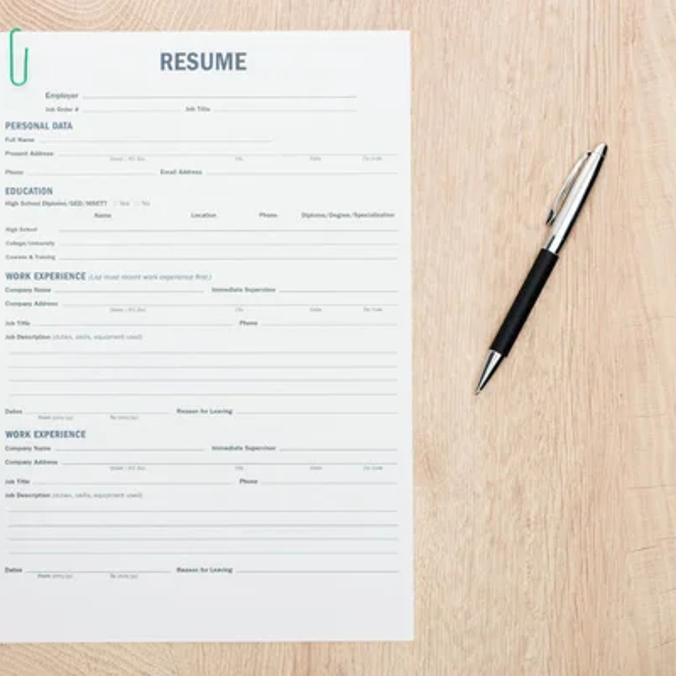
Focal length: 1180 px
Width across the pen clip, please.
0.5 centimeters wide.
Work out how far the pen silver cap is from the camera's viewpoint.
It's 57.9 centimeters away.
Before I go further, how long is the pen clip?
It's 4.0 centimeters long.
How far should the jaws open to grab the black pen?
About 0.9 centimeters, judging by the image.
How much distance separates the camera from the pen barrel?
I'd estimate 57.5 centimeters.
